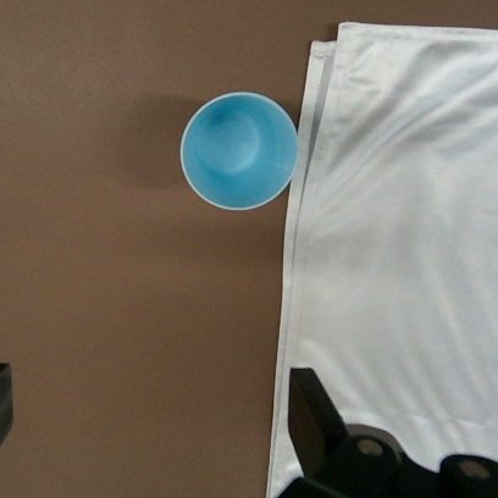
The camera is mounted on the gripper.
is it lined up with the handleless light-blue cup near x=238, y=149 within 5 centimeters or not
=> no
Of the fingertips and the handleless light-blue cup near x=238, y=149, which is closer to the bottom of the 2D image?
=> the fingertips
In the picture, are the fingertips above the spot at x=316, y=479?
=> yes
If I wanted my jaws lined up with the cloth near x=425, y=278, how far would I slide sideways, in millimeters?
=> 223 millimeters right
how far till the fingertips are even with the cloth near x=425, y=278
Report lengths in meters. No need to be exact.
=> 0.25 meters
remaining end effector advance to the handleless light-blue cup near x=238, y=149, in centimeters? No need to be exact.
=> 23 centimeters
